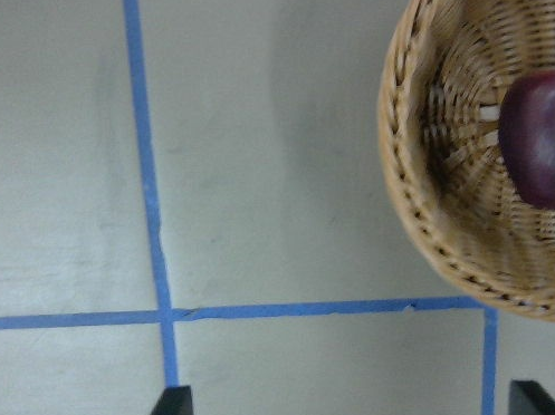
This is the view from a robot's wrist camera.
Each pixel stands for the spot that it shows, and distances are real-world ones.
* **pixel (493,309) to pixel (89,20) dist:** 33.6 cm
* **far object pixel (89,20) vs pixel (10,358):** pixel (10,358)
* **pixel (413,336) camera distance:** 37.4 cm
